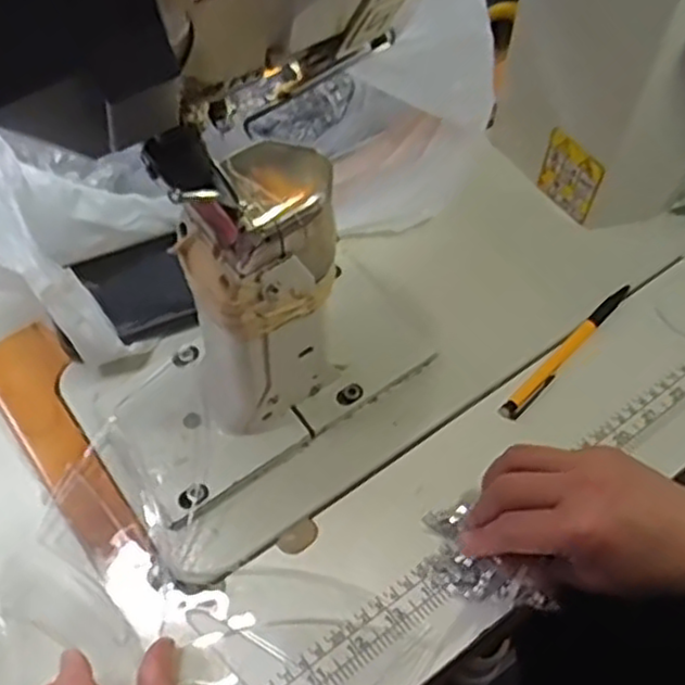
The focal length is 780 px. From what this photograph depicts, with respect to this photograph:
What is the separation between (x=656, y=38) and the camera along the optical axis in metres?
0.477

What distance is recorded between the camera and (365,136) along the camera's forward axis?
60.7cm

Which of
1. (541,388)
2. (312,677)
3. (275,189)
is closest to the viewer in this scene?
(275,189)

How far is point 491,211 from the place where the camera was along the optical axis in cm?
57.6

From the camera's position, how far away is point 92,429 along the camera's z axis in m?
0.489

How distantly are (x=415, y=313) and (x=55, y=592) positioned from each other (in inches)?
10.97

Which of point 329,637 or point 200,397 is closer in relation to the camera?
point 329,637

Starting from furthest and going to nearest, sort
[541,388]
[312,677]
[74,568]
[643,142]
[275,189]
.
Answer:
[643,142], [541,388], [74,568], [312,677], [275,189]

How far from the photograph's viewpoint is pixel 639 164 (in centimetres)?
55.9

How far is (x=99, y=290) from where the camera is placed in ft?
1.889

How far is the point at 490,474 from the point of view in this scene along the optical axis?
1.378ft

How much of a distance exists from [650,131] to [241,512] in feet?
1.236

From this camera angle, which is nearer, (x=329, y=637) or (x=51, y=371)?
(x=329, y=637)

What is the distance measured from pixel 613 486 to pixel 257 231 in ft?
0.700

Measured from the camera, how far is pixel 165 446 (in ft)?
1.554

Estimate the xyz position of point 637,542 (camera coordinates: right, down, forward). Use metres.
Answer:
(0.144, 0.097, 0.372)

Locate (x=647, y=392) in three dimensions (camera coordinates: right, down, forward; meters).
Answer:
(0.196, 0.032, 0.493)

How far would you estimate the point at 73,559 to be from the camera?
0.453 metres

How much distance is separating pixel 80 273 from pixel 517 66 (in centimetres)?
34.6

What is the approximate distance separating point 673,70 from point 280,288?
302mm

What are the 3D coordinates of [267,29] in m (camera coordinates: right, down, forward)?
(-0.026, -0.107, 0.271)
